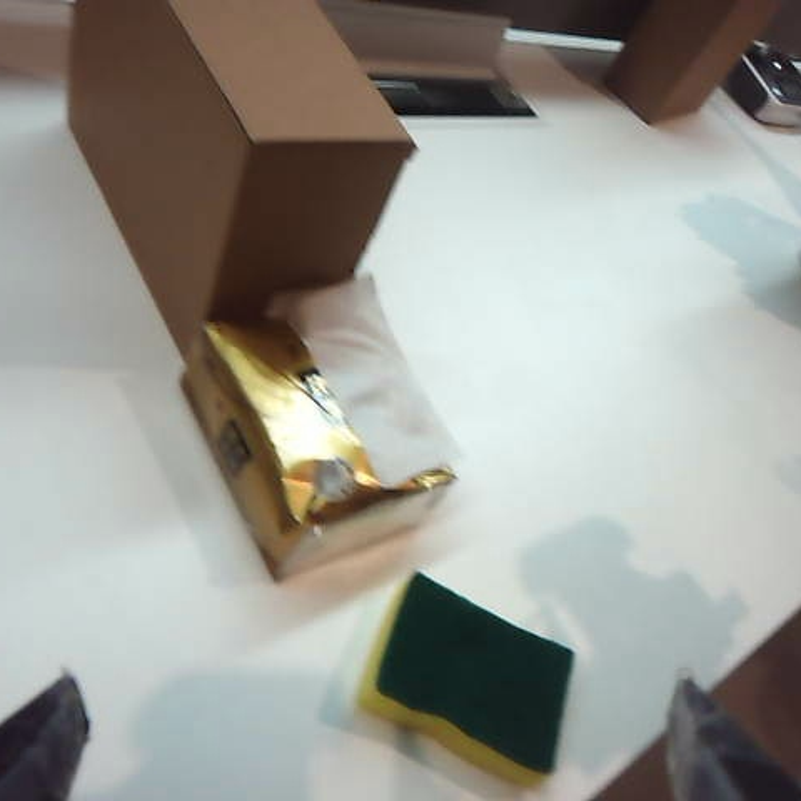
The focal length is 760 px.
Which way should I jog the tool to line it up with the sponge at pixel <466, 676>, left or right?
Aligning the TCP with the sponge at pixel <466, 676> requires a shift to the right.
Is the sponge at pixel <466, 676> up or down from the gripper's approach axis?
To aim directly at the sponge at pixel <466, 676>, the end effector must shift, in its own frame, down.
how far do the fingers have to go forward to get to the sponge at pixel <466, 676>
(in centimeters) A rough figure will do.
The axial distance from the jaws to the sponge at pixel <466, 676> is 20 centimeters.
